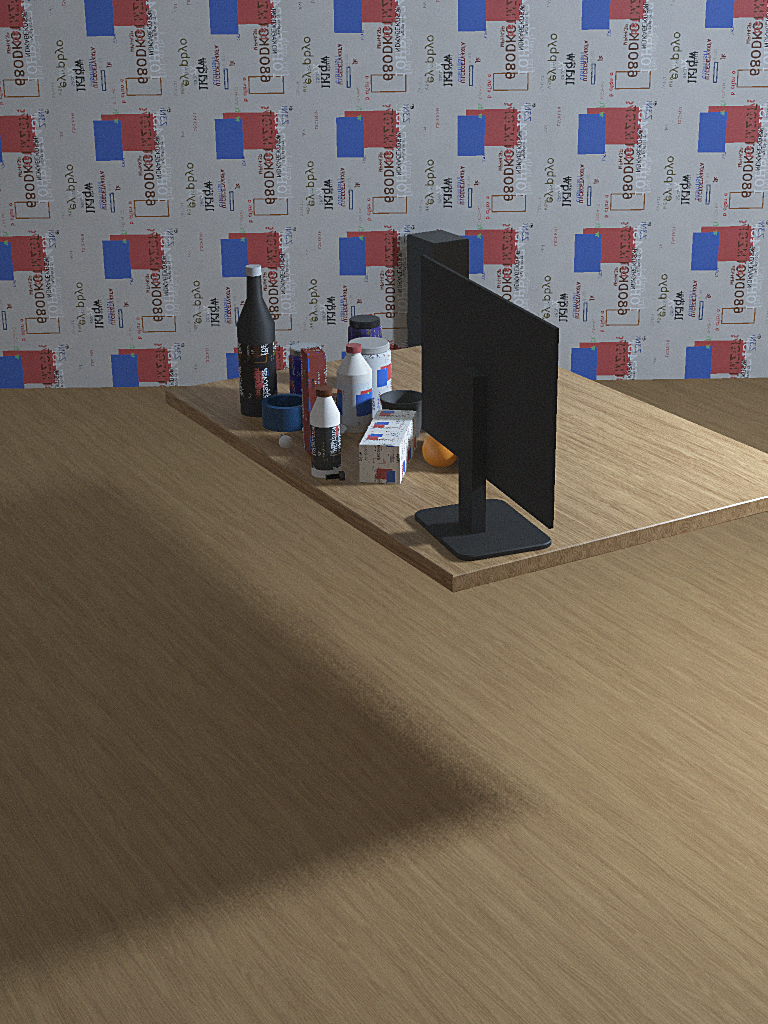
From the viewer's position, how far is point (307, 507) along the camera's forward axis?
4.655 m

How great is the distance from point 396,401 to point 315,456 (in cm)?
30.1

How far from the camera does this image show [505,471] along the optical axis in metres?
2.652

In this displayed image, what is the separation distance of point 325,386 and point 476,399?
0.425 meters

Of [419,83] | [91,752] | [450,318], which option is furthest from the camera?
[419,83]

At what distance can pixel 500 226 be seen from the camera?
18.124ft

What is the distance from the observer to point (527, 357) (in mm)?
2513

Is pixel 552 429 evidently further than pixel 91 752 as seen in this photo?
No

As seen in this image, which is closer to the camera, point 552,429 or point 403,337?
point 552,429

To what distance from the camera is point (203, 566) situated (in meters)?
4.282

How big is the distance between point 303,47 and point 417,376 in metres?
2.096

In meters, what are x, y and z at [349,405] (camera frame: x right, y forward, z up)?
(-0.067, 3.246, 0.207)

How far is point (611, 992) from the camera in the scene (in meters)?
2.678

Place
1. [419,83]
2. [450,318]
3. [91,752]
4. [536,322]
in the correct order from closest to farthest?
[536,322] < [450,318] < [91,752] < [419,83]

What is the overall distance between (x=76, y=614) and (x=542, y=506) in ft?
5.895

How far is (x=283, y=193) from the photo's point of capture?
215.57 inches

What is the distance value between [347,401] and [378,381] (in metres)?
0.097

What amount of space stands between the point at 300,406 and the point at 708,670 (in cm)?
113.8

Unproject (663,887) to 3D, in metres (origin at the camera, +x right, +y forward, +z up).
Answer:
(0.494, 2.945, -0.663)

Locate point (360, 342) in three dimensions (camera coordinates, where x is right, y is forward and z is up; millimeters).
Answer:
(-47, 3318, 337)

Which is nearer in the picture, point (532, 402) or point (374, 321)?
point (532, 402)

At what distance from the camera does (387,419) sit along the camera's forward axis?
122.49 inches

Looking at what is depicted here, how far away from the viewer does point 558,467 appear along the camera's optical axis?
3.071 meters
